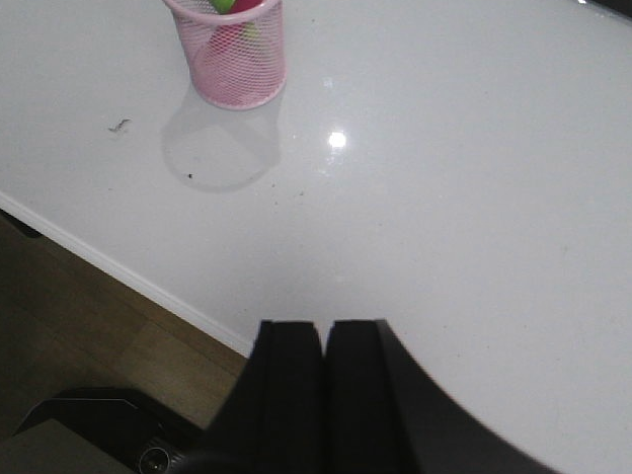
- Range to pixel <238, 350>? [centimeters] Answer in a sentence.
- I'd say 34.0 centimeters.
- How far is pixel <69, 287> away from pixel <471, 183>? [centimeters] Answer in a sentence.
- My estimate is 106.9 centimeters.
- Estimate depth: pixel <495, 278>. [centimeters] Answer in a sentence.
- The depth is 36.3 centimeters.
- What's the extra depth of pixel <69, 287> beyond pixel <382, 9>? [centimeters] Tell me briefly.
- Just about 72.7 centimeters.
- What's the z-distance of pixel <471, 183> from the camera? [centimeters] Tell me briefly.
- Maybe 39.1 centimeters.
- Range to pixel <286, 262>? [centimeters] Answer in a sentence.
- It's roughly 36.3 centimeters from the lens.
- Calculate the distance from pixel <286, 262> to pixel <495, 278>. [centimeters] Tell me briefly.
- Looks like 15.2 centimeters.
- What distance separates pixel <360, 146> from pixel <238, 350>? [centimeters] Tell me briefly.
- Estimated: 18.5 centimeters.
